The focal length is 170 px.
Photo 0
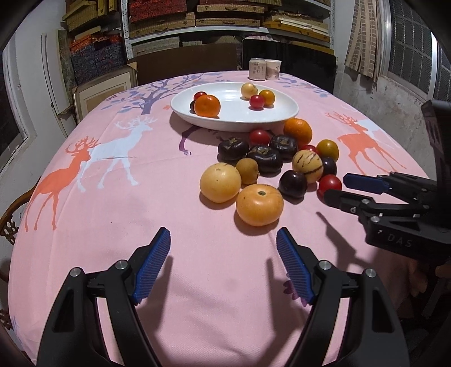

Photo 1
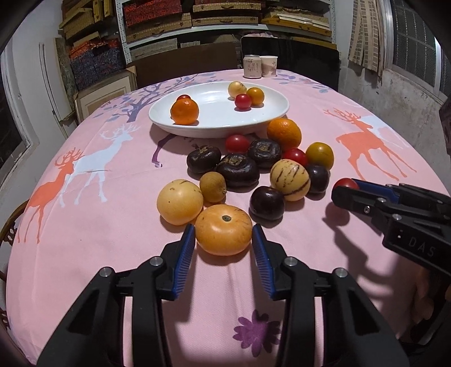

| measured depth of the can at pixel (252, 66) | 49.7 centimetres |
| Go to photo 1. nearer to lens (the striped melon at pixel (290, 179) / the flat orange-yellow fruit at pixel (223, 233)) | the flat orange-yellow fruit |
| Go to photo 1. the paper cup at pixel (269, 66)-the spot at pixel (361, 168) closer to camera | the spot at pixel (361, 168) |
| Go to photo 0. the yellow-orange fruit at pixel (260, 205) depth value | 14.5 centimetres |
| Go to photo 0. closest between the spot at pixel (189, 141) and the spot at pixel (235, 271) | the spot at pixel (235, 271) |
